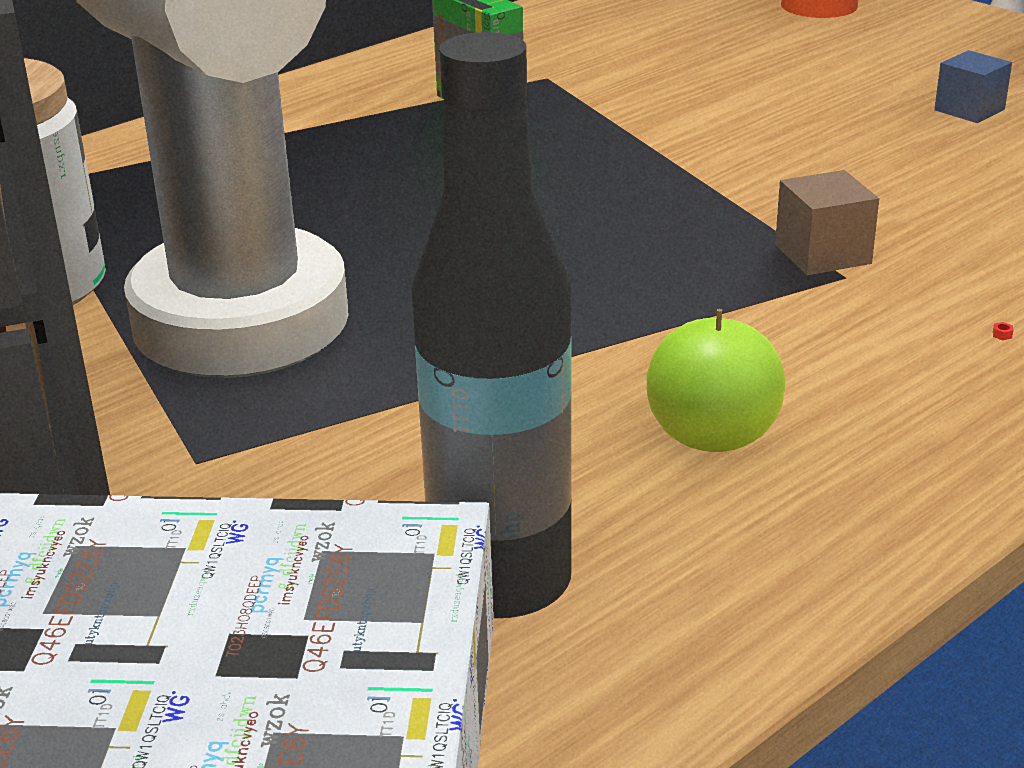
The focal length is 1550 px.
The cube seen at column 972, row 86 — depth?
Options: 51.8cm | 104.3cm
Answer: 104.3cm
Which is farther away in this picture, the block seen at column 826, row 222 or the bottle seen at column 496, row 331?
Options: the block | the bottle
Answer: the block
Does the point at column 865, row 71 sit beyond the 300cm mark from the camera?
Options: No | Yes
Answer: No
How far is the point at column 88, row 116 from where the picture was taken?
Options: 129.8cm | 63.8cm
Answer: 129.8cm
